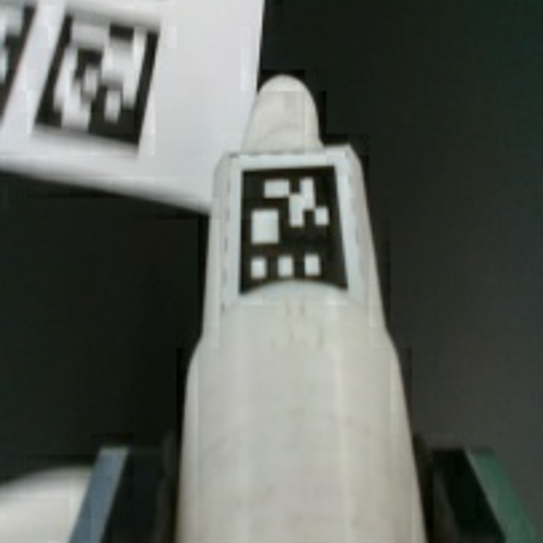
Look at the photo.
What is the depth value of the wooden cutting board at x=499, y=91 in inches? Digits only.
not visible

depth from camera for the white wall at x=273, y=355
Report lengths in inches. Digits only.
not in the image

